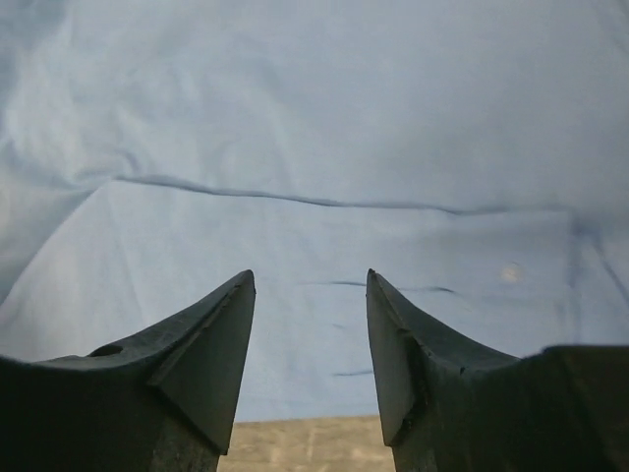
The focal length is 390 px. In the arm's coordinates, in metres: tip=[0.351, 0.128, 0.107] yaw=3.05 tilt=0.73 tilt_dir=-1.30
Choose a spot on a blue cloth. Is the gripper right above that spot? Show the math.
Blue cloth: pixel (437, 145)
Spot straight below the gripper: (362, 233)
Error right in the picture ≈ 0.041 m
Error up in the picture ≈ 0.053 m
Picture right, in the arm's axes = (cos(yaw), sin(yaw)) = (cos(3.05), sin(3.05)) = (-0.996, 0.091)
Picture up, in the arm's axes = (-sin(yaw), cos(yaw)) = (-0.091, -0.996)
Move = error right · picture right + error up · picture up = 0.041 · (-0.996, 0.091) + 0.053 · (-0.091, -0.996) = (-0.046, -0.049) m
New position = tip + move = (0.351, 0.128) + (-0.046, -0.049) = (0.305, 0.079) m
Distance to move = √((-0.046)² + (-0.049)²) = 0.067 m
Lined up (within 0.02 m)? 0.067 ≥ 0.02, so no
